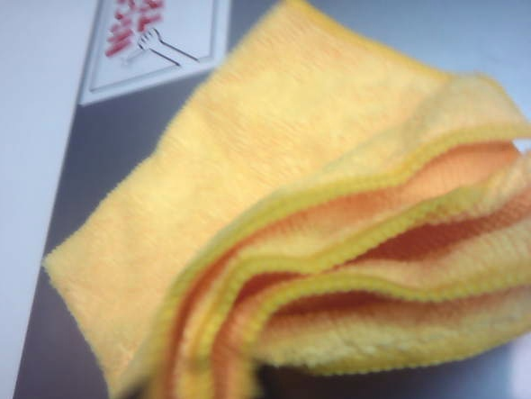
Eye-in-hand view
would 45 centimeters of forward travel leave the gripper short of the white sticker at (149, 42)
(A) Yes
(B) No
B
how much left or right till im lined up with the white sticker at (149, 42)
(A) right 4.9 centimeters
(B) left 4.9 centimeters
B
